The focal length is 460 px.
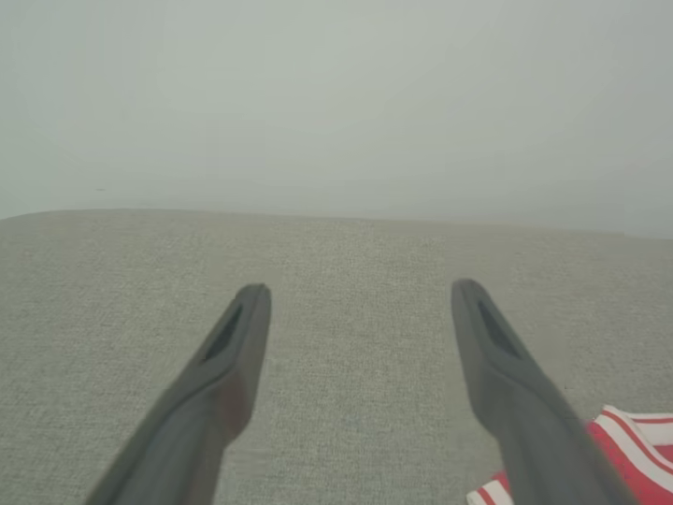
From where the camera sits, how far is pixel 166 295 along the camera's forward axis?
34.0 centimetres

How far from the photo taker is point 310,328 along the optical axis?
1.002 feet

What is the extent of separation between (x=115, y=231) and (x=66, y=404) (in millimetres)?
214

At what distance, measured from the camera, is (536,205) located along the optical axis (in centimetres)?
61.5

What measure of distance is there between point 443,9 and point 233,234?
13.45 inches

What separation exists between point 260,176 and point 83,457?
0.45 meters

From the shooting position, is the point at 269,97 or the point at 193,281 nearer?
the point at 193,281

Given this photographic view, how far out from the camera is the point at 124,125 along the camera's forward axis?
0.62m

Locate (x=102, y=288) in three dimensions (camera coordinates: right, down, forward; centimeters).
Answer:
(-17.1, 2.7, 35.1)

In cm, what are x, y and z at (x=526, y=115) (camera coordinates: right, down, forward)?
(23.8, -17.3, 55.4)

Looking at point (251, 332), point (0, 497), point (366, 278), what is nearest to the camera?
point (251, 332)

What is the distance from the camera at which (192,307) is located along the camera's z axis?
32.7 cm

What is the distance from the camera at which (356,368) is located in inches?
10.82

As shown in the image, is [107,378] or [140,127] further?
[140,127]

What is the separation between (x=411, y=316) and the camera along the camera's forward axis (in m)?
0.32

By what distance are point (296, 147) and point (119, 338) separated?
36.9cm

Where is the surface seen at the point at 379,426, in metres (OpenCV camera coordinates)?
(0.023, 0.093, 0.240)

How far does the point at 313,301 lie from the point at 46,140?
1.688ft

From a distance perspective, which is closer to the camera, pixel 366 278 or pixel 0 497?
pixel 0 497

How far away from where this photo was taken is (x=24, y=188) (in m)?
0.68

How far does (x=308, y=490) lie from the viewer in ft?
0.70

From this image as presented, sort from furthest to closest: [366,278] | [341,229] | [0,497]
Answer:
[341,229] > [366,278] > [0,497]
